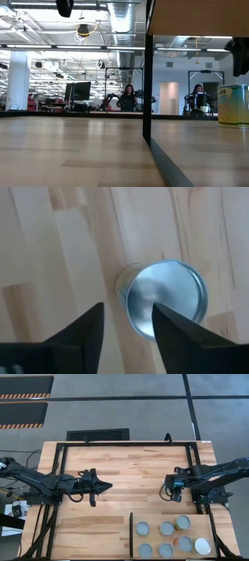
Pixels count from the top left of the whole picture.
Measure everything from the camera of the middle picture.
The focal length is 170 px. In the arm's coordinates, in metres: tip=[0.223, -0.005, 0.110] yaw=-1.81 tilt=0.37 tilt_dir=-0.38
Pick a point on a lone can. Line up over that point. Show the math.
Lone can: pixel (166, 298)
Spot straight below the gripper: (125, 305)
Gap right in the picture ≈ 0.033 m
Gap up in the picture ≈ 0.006 m
Picture right, in the arm's axes = (cos(yaw), sin(yaw)) = (cos(-1.81), sin(-1.81)) = (-0.237, -0.972)
Picture up, in the arm's axes = (-sin(yaw), cos(yaw)) = (0.972, -0.237)
Move = gap right * picture right + gap up * picture up = 0.033 * (-0.237, -0.972) + 0.006 * (0.972, -0.237) = (-0.002, -0.033) m
Goal = tip + move = (0.223, -0.005) + (-0.002, -0.033) = (0.221, -0.038) m
Distance to move = sqrt((-0.002)^2 + (-0.033)^2) = 0.033 m
Lined up to begin with (within 0.02 m)? 0.033 >= 0.02, so no
